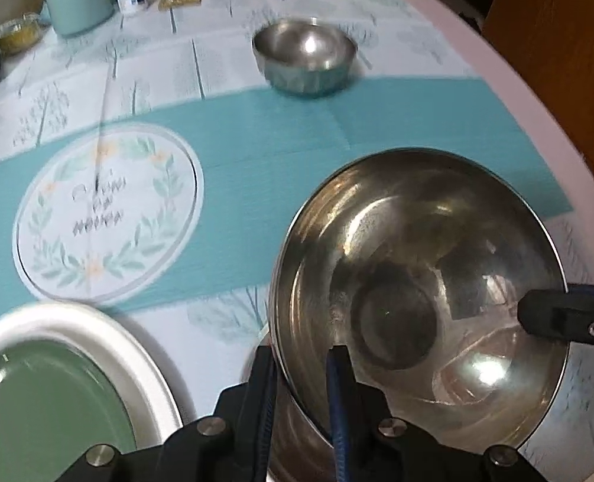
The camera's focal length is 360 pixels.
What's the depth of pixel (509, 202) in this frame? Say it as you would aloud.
Fourteen centimetres
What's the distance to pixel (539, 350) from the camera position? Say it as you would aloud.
Twelve centimetres
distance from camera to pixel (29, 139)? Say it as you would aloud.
Thirty-four centimetres
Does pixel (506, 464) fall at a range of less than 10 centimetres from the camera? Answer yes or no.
Yes
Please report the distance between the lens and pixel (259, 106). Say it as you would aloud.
Thirty-seven centimetres
